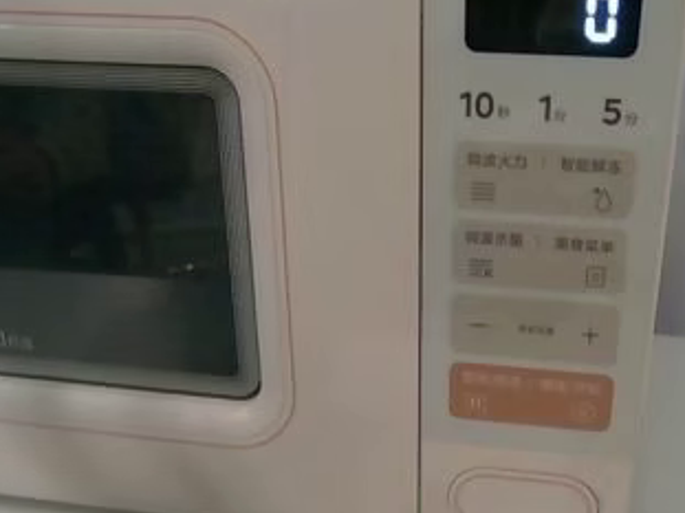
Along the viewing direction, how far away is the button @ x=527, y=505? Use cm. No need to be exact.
The button @ x=527, y=505 appears at a camera distance of 32 cm.
